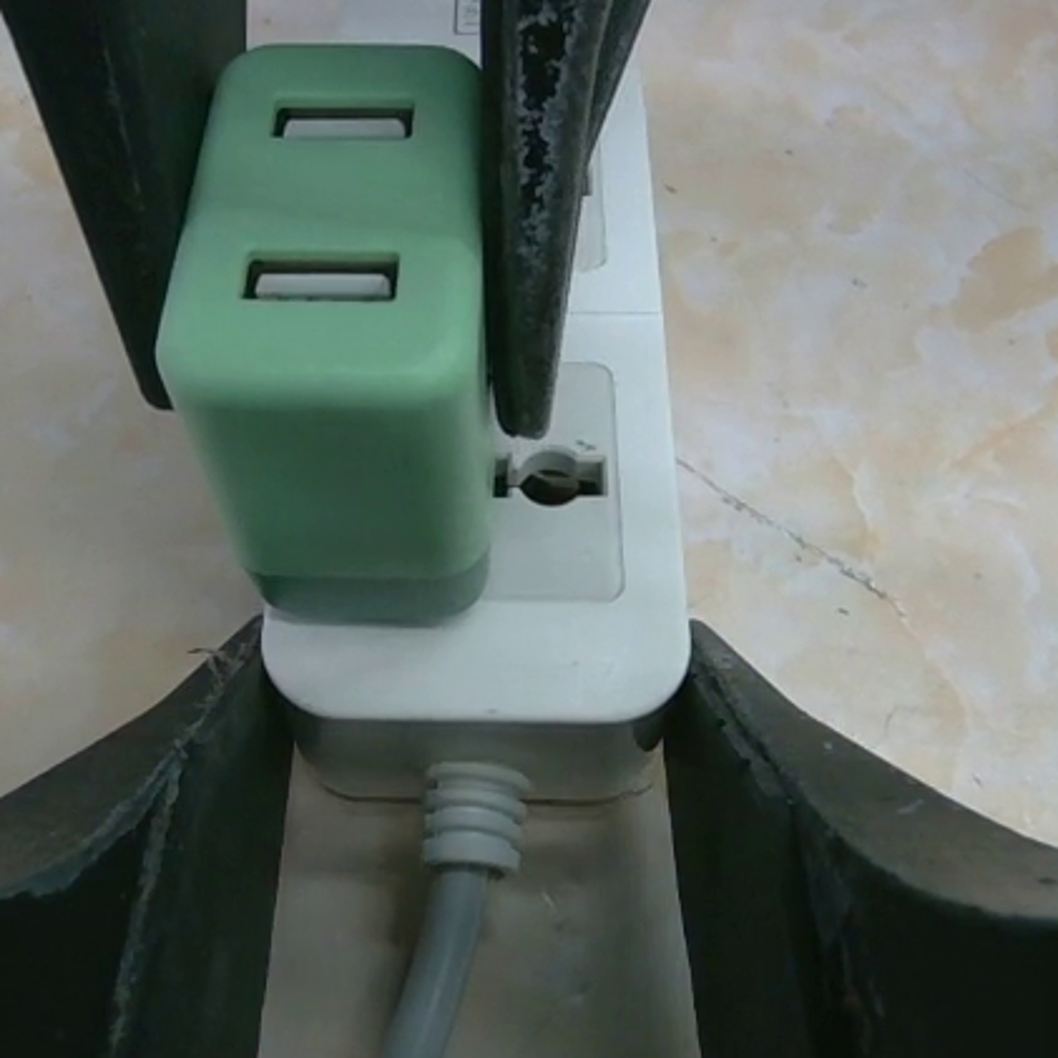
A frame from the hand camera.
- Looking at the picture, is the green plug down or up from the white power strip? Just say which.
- Up.
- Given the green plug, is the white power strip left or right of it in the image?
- Right.
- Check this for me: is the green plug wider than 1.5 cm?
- Yes.
